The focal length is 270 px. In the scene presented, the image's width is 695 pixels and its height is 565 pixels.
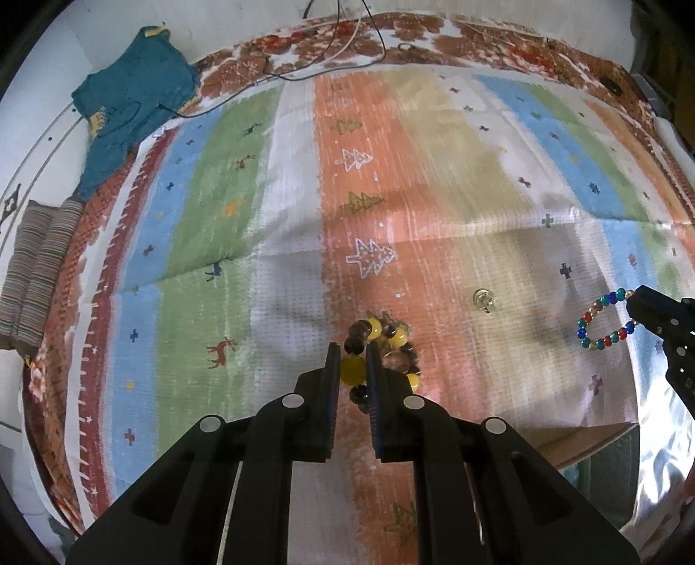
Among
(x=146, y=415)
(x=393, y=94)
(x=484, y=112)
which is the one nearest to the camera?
(x=146, y=415)

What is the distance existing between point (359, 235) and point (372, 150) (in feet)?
0.413

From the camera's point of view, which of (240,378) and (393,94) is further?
(393,94)

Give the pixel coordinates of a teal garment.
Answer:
[130, 100]

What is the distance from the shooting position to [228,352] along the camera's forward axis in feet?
0.664

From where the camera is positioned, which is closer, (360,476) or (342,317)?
(360,476)

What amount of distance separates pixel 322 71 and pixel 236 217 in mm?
383

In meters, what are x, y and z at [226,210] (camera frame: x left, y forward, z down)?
(0.142, 0.268, -0.086)

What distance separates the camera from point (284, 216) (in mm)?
253

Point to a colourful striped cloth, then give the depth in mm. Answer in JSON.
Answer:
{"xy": [269, 244], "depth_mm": 238}

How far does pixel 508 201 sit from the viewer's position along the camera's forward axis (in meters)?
0.233

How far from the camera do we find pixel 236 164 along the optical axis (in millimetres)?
301

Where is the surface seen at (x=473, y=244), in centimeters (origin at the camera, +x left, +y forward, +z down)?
(-10.9, 22.2, -3.8)

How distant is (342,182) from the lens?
26.6 centimetres

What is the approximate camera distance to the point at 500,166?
0.835 feet

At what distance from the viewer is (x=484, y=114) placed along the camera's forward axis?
11.93 inches

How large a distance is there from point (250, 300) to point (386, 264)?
0.393 ft

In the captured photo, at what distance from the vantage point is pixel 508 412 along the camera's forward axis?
0.538ft

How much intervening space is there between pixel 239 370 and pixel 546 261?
29.1 cm
